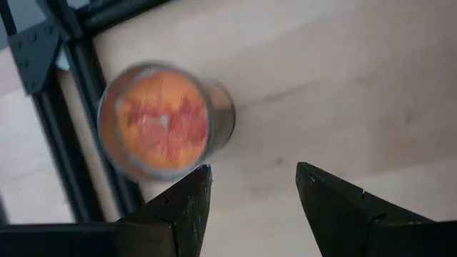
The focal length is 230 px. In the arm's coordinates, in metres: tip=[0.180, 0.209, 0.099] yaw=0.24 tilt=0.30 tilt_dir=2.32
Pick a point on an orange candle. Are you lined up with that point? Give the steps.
Orange candle: at (161, 122)
Spot straight below the gripper: (259, 141)
Error right in the picture ≈ -0.055 m
Error up in the picture ≈ 0.022 m
Picture right, in the arm's axes = (cos(yaw), sin(yaw)) = (cos(0.24), sin(0.24)) = (0.971, 0.238)
Picture up, in the arm's axes = (-sin(yaw), cos(yaw)) = (-0.238, 0.971)
Move = error right · picture right + error up · picture up = -0.055 · (0.971, 0.238) + 0.022 · (-0.238, 0.971) = (-0.059, 0.008) m
New position = tip + move = (0.180, 0.209) + (-0.059, 0.008) = (0.121, 0.217) m
Distance to move = √((-0.059)² + 0.008²) = 0.060 m
Lined up (within 0.02 m)? 0.060 ≥ 0.02, so no
